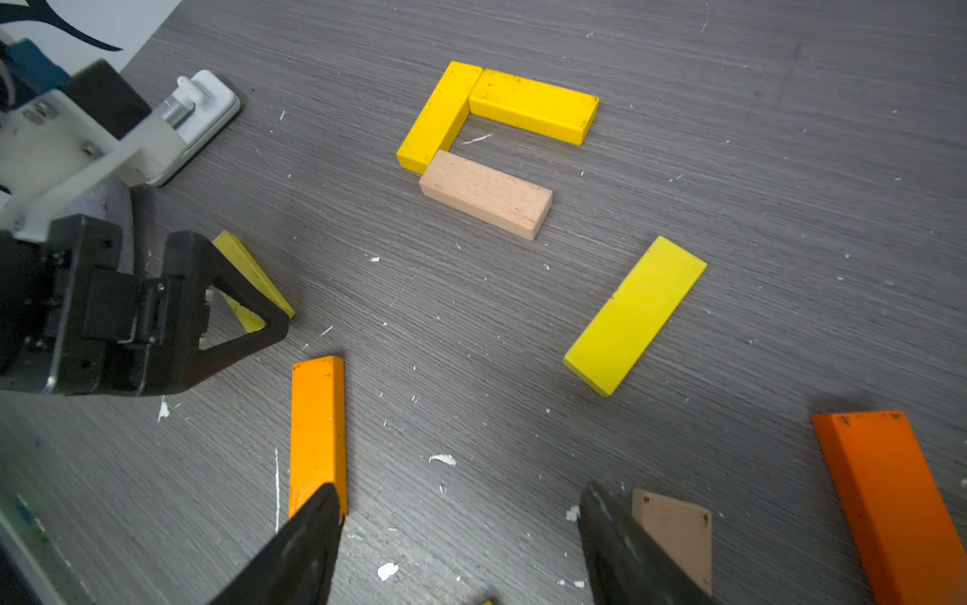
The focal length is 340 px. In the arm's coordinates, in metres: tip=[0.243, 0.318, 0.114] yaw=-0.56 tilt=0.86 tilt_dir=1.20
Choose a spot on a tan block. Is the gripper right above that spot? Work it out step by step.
Tan block: pixel (675, 528)
Spot straight below the gripper: (507, 473)
Error right in the picture ~ 0.077 m
Error up in the picture ~ -0.018 m
Picture right, in the arm's axes = (cos(yaw), sin(yaw)) = (cos(-0.56), sin(-0.56)) = (0.847, -0.531)
Picture up, in the arm's axes = (-sin(yaw), cos(yaw)) = (0.531, 0.847)
Move = error right * picture right + error up * picture up = 0.077 * (0.847, -0.531) + (-0.018) * (0.531, 0.847) = (0.056, -0.056) m
Target = tip + move = (0.243, 0.318) + (0.056, -0.056) = (0.299, 0.262) m
Distance to move = sqrt(0.056**2 + (-0.056)**2) = 0.079 m
Lined up (within 0.02 m)? 0.079 >= 0.02, so no
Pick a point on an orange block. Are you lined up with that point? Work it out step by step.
Orange block: pixel (318, 429)
Spot straight below the gripper: (507, 473)
Error right in the picture ~ -0.109 m
Error up in the picture ~ 0.021 m
Picture right, in the arm's axes = (cos(yaw), sin(yaw)) = (cos(-0.56), sin(-0.56)) = (0.847, -0.531)
Picture up, in the arm's axes = (-sin(yaw), cos(yaw)) = (0.531, 0.847)
Move = error right * picture right + error up * picture up = -0.109 * (0.847, -0.531) + 0.021 * (0.531, 0.847) = (-0.081, 0.076) m
Target = tip + move = (0.243, 0.318) + (-0.081, 0.076) = (0.162, 0.394) m
Distance to move = sqrt((-0.081)**2 + 0.076**2) = 0.111 m
Lined up (within 0.02 m)? 0.111 >= 0.02, so no
